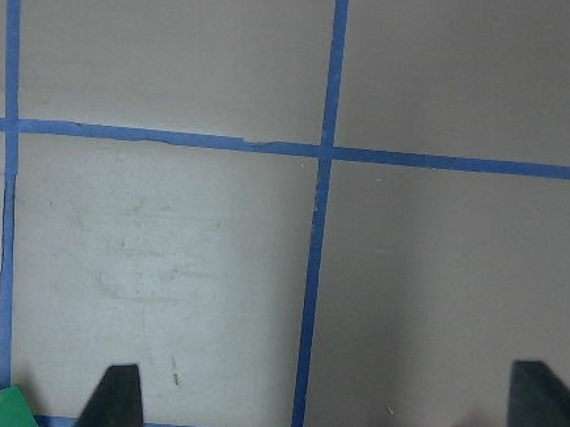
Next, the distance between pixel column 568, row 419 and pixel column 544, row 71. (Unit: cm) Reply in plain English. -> 41.0 cm or so.
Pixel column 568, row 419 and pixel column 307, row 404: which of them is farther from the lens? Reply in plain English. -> Farther: pixel column 307, row 404
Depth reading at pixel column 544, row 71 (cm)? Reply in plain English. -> About 46.8 cm.
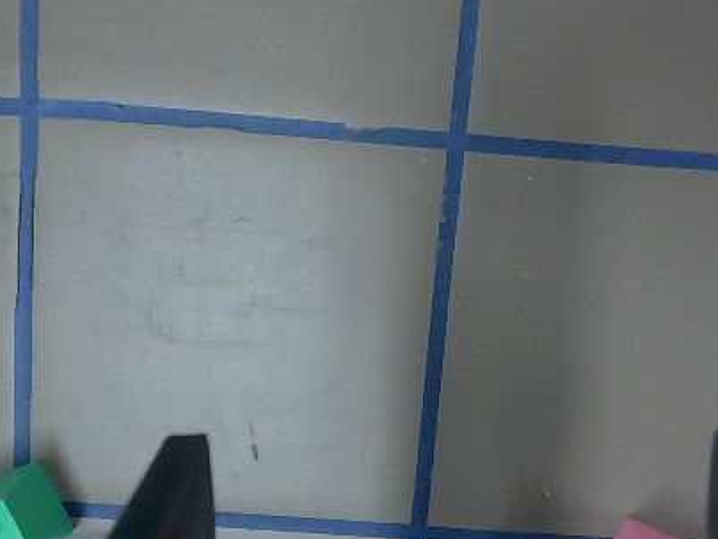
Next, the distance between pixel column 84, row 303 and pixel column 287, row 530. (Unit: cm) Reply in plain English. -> 18.2 cm or so.
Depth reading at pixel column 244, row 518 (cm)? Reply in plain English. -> About 51.1 cm.
